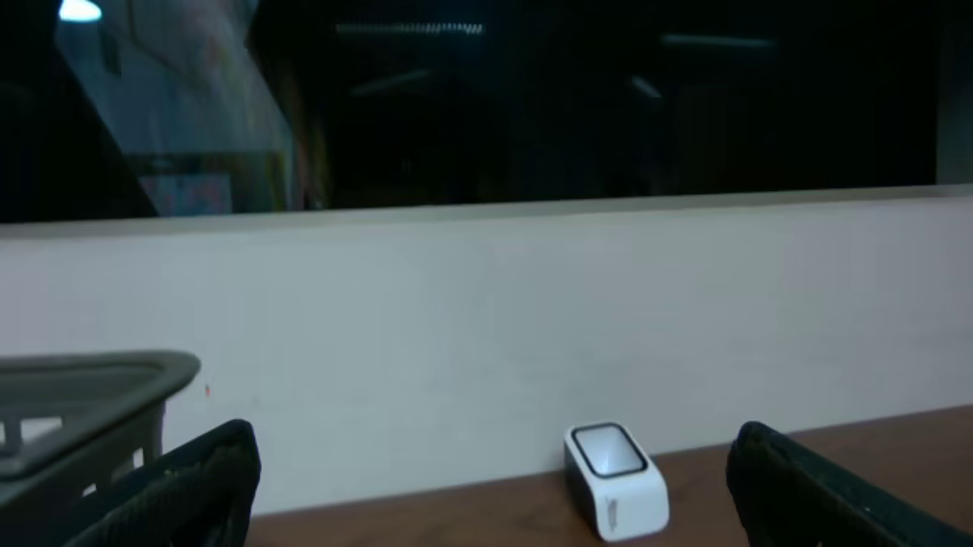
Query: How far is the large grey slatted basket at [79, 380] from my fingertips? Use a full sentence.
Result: From the fingertips, the distance to the large grey slatted basket at [79, 380] comes to 14.0 in.
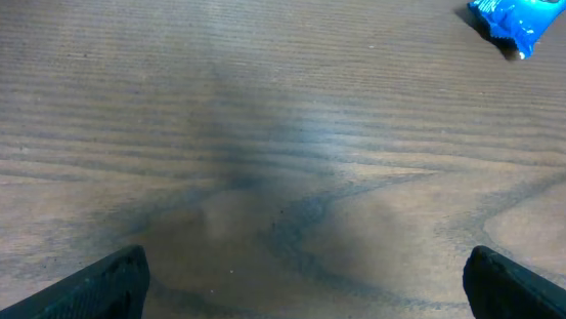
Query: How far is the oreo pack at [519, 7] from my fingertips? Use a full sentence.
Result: From the fingertips, the distance to the oreo pack at [519, 7] comes to 10.5 in.
